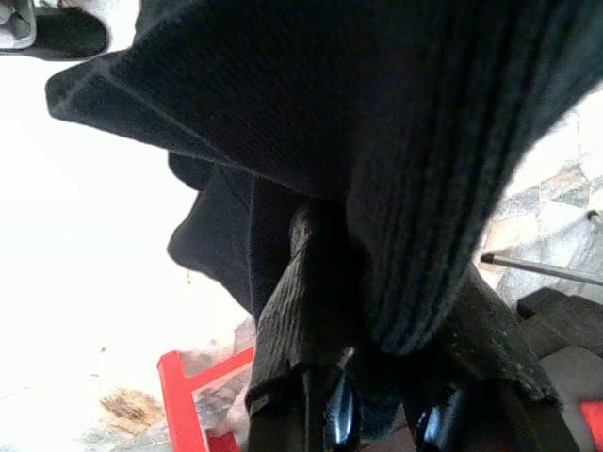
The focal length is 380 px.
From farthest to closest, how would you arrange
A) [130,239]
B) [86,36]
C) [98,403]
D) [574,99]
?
[98,403] > [130,239] > [86,36] > [574,99]

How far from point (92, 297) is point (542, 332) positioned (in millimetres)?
1043

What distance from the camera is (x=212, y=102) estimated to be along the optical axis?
0.223 ft

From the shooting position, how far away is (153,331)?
847 millimetres

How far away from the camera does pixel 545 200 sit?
1.111 meters

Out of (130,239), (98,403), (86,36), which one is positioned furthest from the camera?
(98,403)

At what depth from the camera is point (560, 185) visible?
110.5cm

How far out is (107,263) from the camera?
2.436 feet

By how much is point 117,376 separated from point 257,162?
975 millimetres

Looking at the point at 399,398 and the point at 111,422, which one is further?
the point at 111,422

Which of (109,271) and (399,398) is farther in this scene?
(109,271)

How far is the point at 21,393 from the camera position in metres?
0.810

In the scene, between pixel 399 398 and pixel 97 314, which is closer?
pixel 399 398

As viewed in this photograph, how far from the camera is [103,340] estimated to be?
2.647 feet

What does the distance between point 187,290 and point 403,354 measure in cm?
81.8

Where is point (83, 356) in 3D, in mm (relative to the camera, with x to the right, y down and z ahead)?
(-476, 295, 814)

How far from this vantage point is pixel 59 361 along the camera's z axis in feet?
2.630

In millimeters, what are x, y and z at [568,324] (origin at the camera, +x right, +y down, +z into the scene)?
(664, 259, 938)

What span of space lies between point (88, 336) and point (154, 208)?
1.089 ft

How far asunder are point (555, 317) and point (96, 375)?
111.9cm

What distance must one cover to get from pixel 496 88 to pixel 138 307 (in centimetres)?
86.7

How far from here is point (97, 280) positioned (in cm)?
75.1

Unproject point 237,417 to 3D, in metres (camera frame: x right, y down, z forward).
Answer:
(-0.174, 0.529, 1.010)
